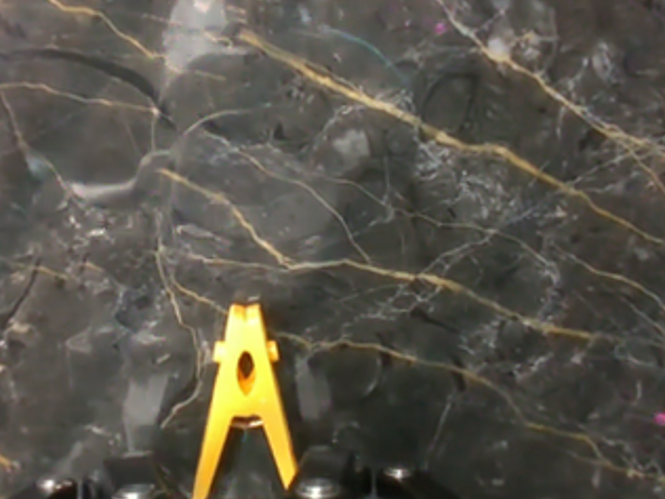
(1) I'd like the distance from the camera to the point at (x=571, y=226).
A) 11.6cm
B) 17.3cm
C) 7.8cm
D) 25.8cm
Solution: D)
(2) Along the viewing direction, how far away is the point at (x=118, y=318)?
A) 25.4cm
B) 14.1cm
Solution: A)
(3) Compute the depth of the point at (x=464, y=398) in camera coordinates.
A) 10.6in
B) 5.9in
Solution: A)
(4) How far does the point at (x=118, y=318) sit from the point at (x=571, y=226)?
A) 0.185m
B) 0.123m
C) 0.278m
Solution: B)
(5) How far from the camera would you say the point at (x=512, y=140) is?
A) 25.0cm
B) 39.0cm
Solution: A)
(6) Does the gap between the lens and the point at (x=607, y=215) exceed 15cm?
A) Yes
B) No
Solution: A)
